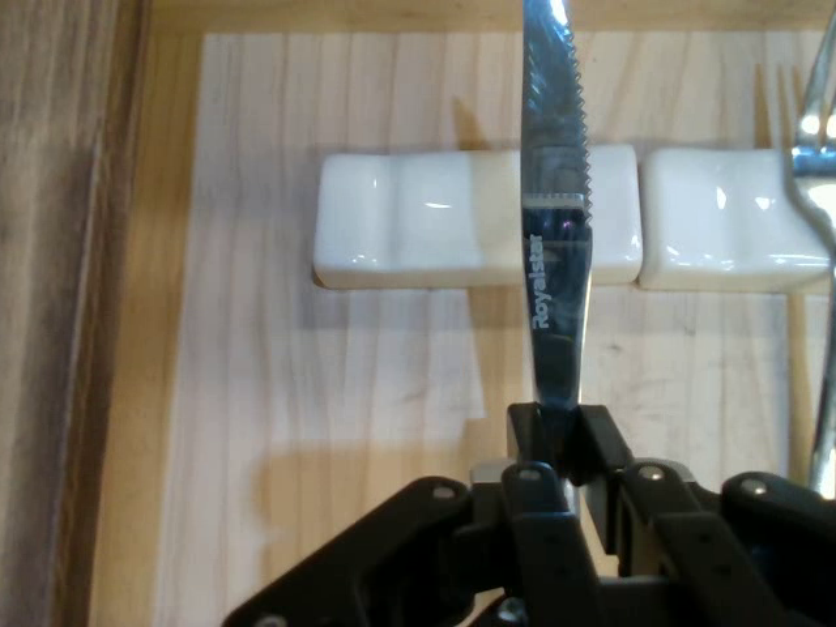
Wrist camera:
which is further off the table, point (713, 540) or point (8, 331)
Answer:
Point (713, 540).
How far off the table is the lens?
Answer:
10.4 inches.
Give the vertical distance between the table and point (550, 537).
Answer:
5.8 inches.
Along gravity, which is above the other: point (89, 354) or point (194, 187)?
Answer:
Point (89, 354).
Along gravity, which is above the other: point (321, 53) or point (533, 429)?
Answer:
Point (533, 429).
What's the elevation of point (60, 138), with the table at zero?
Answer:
4.3 inches.
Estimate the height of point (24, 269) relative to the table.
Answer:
4.3 inches.
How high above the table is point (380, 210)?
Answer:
0.7 inches.
